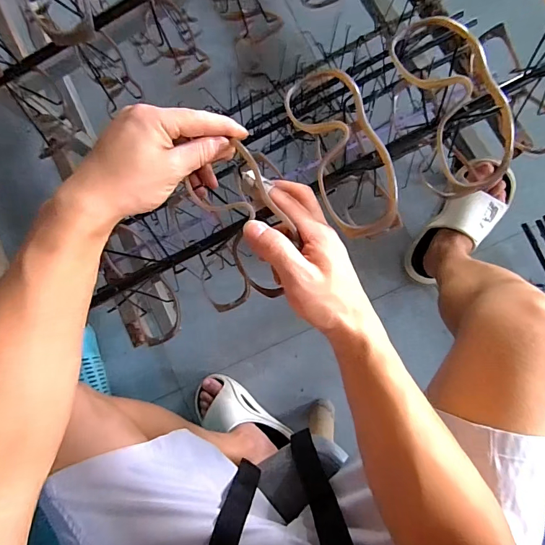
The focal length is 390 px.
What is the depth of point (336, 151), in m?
0.277
